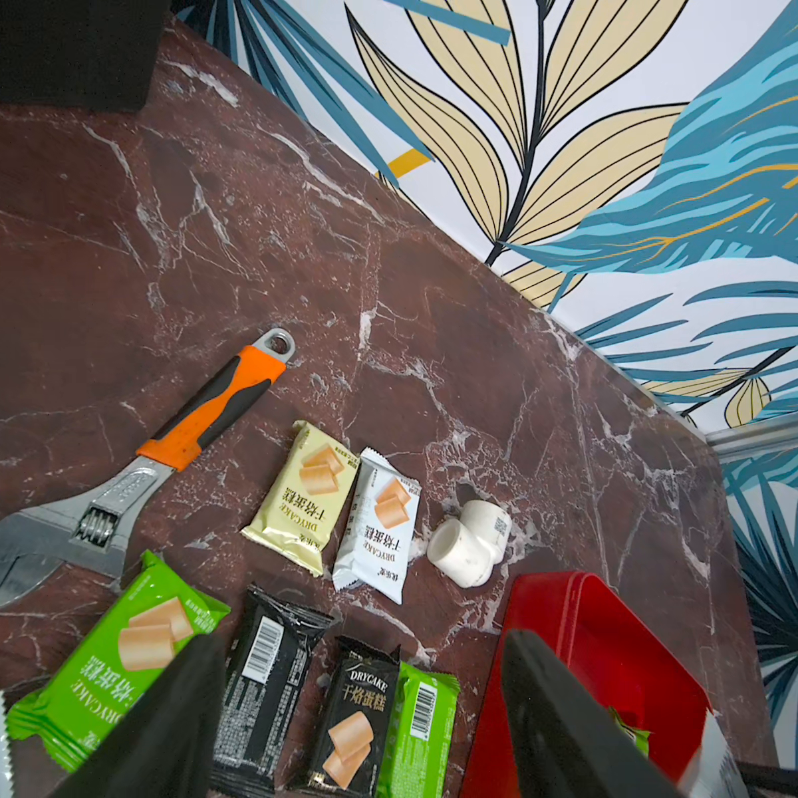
**Question:** Seen from the camera, in which direction would pushing the black packet near (365,679) sideways never bring it nearer to the green packet near (161,610): right or left?
**Answer:** Right

**Question:** Seen from the wrist camera, should the robot steer its gripper right or left to approach the green packet near (161,610)?
**Answer:** Left

